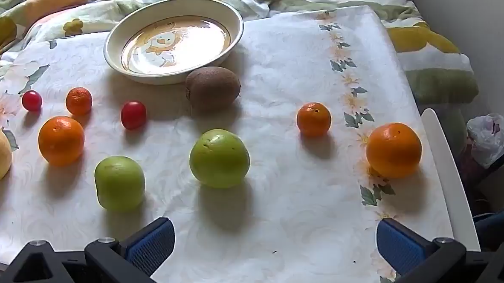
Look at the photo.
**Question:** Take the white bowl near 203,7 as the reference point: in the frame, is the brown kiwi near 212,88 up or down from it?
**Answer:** down

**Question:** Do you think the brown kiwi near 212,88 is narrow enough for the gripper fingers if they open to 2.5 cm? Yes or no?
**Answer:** No

